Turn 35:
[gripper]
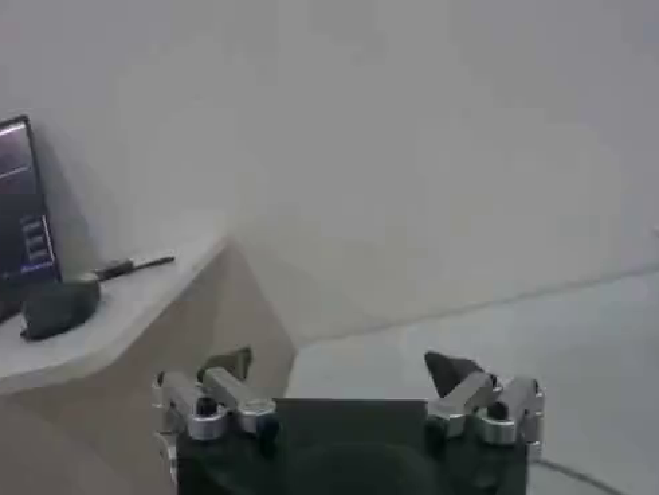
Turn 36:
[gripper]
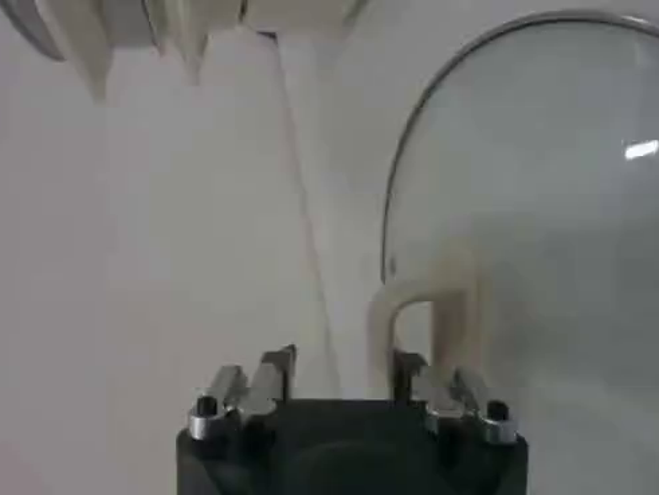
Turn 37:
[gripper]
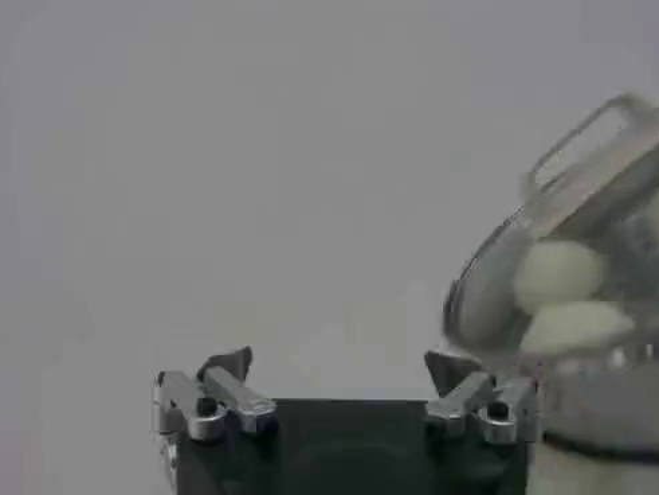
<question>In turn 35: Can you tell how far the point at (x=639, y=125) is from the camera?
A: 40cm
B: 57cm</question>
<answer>B</answer>
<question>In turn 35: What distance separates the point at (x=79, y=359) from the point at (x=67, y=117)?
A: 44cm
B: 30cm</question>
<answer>A</answer>
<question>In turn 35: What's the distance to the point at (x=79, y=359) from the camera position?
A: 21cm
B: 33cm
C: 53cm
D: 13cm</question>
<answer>B</answer>
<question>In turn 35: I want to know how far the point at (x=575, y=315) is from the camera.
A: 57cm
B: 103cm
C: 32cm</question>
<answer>A</answer>
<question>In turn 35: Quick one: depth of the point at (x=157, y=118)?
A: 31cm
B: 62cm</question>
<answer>B</answer>
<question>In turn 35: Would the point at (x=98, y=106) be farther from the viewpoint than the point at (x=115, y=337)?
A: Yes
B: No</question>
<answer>A</answer>
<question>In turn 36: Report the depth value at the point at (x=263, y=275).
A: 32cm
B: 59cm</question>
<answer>B</answer>
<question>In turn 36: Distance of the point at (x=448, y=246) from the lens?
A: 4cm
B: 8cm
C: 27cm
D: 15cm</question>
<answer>C</answer>
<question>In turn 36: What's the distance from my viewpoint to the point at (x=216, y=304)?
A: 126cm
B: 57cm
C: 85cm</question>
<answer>B</answer>
